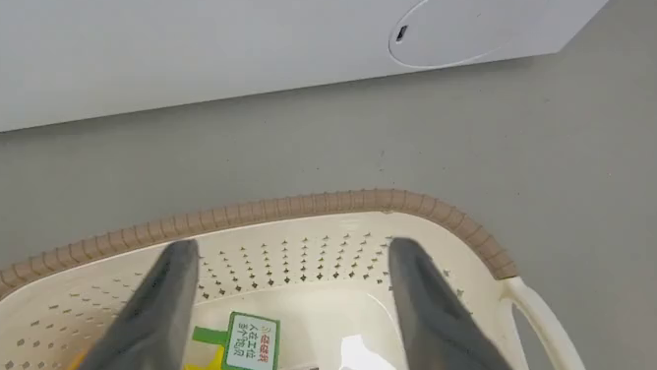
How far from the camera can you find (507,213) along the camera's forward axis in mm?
422

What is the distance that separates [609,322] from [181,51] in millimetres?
391

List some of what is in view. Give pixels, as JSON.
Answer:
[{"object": "cream basket", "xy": [288, 207]}]

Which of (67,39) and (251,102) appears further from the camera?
(251,102)

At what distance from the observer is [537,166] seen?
0.439 m

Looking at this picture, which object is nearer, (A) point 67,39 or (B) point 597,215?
(A) point 67,39

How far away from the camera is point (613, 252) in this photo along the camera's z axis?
0.415 m

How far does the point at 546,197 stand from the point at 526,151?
0.148 ft

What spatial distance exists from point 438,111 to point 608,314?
0.222 meters

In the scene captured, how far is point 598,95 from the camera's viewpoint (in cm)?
47.1

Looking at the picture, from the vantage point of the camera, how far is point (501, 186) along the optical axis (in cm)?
43.0

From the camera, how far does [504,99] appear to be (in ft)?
1.510

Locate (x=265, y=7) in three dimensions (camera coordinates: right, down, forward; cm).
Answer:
(-4.0, -10.9, 30.7)

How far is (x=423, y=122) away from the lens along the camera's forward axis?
17.56 inches

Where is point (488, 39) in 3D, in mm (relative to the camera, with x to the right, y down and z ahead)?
(123, -112, 392)

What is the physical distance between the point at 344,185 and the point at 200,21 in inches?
7.03

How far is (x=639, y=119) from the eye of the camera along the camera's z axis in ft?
1.528
